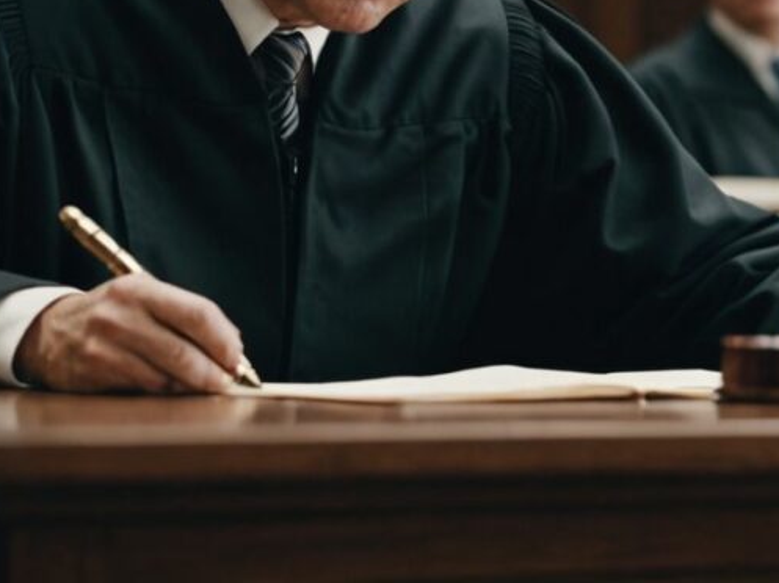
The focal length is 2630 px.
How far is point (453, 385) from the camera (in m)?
2.17
